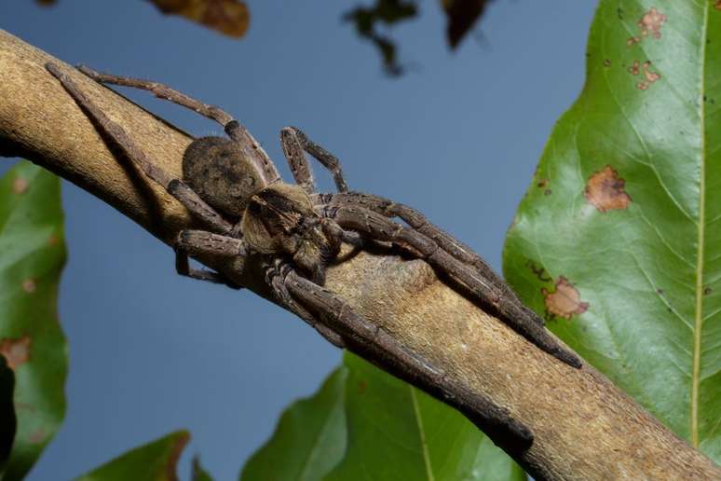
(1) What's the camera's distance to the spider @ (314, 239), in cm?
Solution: 18.4 cm.
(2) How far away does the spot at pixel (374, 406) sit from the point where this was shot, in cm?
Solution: 18.1 cm.
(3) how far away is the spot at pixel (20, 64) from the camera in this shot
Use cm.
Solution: 16.0 cm.
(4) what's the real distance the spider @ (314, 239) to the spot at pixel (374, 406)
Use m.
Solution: 0.027 m.
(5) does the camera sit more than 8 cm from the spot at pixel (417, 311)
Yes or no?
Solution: Yes.
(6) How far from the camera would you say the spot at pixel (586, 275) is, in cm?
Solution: 16.5 cm.
